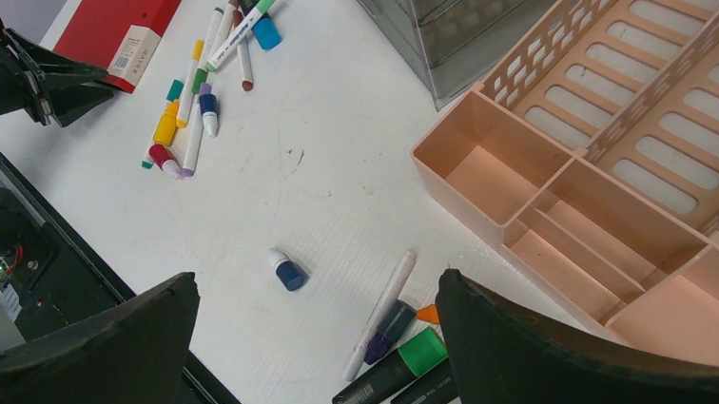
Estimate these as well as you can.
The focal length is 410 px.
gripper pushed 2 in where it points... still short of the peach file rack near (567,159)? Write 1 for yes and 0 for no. 1
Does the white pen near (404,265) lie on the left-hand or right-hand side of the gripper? Relative to the gripper, the white pen near (404,265) is on the right.
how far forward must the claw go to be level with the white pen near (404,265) In the gripper's forward direction, the gap from the tips to the white pen near (404,265) measures 12.3 cm.
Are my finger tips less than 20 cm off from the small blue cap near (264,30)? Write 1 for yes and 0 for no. 0
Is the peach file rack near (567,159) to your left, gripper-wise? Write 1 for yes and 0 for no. 0
